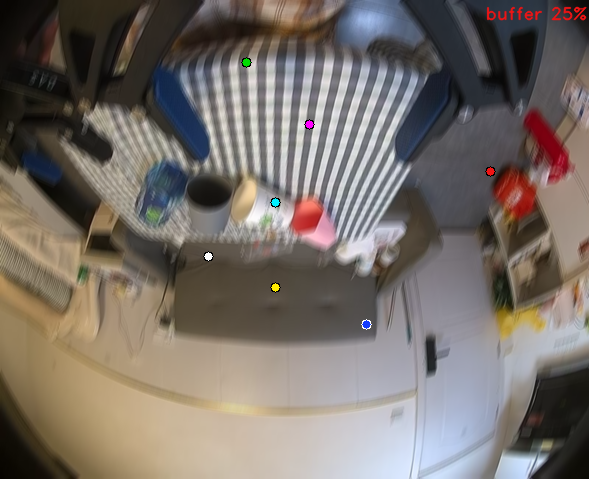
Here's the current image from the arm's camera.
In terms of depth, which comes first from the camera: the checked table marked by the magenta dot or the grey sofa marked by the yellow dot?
The checked table.

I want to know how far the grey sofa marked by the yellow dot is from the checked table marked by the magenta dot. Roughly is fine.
~103 centimeters.

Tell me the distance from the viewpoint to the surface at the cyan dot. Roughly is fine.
~33 centimeters.

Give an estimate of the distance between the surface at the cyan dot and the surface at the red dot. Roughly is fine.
~137 centimeters.

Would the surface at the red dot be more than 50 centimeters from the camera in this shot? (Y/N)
Y.

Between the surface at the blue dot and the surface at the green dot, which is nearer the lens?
The surface at the green dot.

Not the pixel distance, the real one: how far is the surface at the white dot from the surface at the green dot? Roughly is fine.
~110 centimeters.

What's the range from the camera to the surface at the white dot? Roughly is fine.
~113 centimeters.

